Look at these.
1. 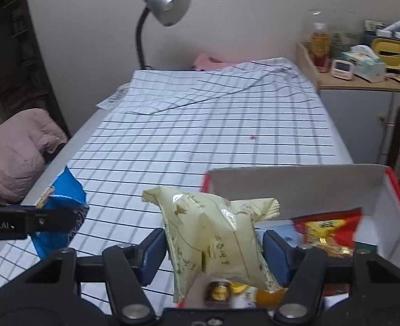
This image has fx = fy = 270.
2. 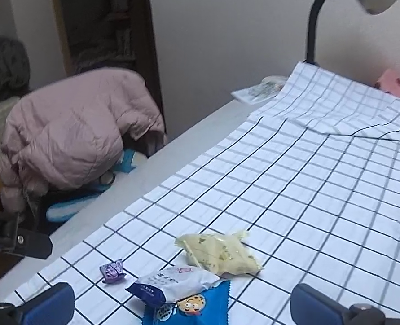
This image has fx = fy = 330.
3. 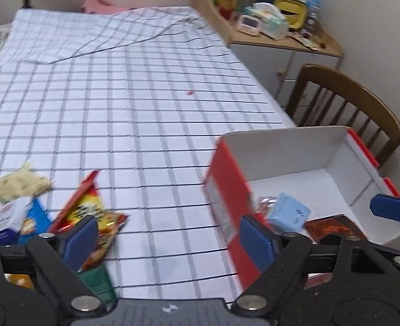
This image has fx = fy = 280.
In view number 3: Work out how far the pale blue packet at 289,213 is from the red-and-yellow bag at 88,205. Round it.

About 12 inches

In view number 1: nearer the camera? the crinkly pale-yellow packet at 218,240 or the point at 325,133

The crinkly pale-yellow packet at 218,240

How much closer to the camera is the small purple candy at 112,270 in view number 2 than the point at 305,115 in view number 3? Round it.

26 inches

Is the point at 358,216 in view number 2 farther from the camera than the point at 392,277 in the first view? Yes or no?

Yes

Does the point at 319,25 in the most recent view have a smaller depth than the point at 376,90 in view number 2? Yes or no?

No

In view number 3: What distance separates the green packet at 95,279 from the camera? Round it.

About 11 inches

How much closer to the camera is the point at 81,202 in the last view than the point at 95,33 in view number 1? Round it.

31 inches

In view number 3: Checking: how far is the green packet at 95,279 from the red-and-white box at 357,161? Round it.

About 18 inches

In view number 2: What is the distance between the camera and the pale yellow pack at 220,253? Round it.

About 14 inches

